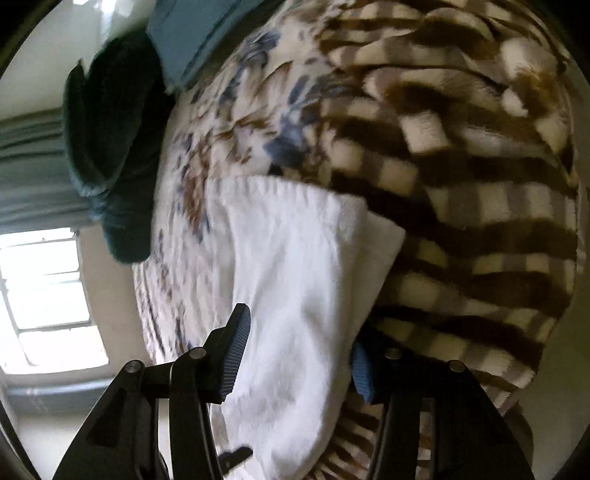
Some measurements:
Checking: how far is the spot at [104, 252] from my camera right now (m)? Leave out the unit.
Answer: 1.582
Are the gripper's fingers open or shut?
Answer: The gripper's fingers are open, with a wide gap between them.
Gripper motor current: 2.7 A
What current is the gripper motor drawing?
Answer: The gripper motor is drawing 2.7 A.
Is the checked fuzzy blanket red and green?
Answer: No, the checked fuzzy blanket is brown and cream.
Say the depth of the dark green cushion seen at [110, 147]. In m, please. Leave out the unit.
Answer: 0.445
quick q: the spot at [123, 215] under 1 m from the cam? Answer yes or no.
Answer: Yes
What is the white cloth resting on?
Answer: The white cloth is resting on a bed, over the patterned bedding.
